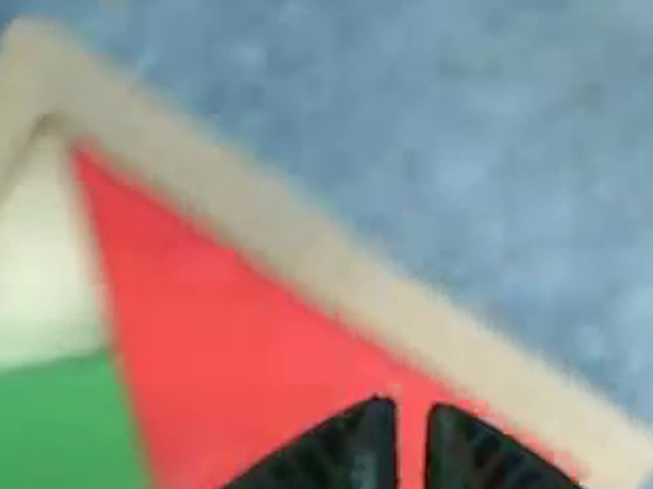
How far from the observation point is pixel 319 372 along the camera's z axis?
0.500 feet

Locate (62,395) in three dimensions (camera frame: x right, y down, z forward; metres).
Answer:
(-0.041, 0.024, 0.159)

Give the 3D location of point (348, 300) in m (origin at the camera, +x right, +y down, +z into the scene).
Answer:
(0.003, 0.009, 0.149)

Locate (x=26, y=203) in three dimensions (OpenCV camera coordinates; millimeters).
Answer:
(-46, -6, 158)

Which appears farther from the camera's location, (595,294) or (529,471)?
(595,294)

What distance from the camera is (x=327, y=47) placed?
0.486 feet

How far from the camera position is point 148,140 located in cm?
14.8

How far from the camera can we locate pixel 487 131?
0.485ft

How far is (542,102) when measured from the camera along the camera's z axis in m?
0.145

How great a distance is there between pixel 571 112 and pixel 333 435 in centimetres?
6.5

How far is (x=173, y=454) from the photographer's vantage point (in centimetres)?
15.9

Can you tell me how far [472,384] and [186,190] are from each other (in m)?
0.054

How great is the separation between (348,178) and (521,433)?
5.0 cm

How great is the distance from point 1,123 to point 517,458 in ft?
0.301

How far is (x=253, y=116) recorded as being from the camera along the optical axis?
0.153 m

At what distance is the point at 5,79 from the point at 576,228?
0.089 metres

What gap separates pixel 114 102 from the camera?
0.147m

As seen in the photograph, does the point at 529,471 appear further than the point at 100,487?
No

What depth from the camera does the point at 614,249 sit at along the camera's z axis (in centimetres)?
14.9

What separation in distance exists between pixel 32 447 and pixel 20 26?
0.066m
